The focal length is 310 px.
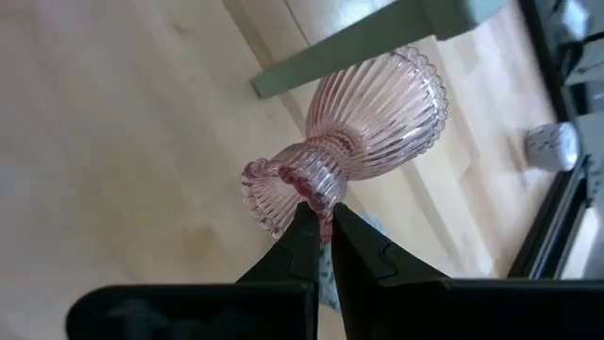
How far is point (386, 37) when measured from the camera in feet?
0.362

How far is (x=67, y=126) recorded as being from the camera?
0.146 metres

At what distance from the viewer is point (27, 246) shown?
13.7 cm

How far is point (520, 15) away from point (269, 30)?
0.399m

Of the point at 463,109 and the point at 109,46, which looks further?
the point at 463,109

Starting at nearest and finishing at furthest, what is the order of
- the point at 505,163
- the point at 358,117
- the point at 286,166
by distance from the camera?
the point at 286,166
the point at 358,117
the point at 505,163

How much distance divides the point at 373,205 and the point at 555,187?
1.206 feet

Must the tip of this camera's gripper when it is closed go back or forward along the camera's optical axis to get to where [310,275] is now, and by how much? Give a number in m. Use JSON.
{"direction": "back", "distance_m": 0.049}

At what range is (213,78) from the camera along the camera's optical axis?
7.28 inches

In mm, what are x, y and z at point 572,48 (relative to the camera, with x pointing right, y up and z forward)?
(394, 174, 440)

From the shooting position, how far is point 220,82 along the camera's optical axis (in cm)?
18.7

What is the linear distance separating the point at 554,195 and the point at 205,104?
498 millimetres

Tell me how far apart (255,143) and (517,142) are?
0.368 metres

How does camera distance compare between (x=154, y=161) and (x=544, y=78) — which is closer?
(x=154, y=161)

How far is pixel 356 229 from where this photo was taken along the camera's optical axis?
8.3 cm

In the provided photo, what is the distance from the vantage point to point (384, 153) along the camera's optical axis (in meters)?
0.125

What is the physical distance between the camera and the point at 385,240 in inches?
3.00

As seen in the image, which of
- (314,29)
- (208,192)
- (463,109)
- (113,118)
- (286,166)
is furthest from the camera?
(463,109)

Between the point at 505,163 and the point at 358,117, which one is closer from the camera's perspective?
the point at 358,117

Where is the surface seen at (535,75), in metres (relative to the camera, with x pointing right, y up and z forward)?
(0.335, 0.134, 0.433)

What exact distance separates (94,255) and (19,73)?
0.091 meters

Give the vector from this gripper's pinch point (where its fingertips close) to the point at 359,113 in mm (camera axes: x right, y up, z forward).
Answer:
(13, 41, 16)

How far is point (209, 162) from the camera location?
182mm

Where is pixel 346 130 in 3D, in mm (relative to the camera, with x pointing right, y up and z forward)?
(18, 15, 123)

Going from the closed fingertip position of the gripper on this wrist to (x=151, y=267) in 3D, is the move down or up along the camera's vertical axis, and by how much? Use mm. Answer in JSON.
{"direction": "down", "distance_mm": 34}

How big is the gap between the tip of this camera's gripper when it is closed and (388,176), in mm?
166

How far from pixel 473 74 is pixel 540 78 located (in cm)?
18.3
